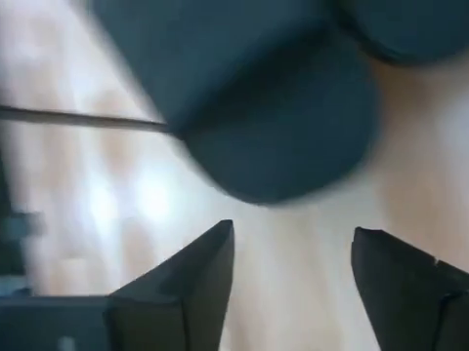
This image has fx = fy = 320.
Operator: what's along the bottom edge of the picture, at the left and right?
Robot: dark gripper fingers
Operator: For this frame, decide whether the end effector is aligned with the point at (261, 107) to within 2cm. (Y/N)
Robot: N
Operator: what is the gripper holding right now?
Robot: nothing, the gap between its fingers is empty
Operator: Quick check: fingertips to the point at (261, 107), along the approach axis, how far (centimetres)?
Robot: 4.6
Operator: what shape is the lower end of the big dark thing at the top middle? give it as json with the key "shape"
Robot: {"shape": "rounded"}
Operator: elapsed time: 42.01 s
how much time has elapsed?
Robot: 42.01 s
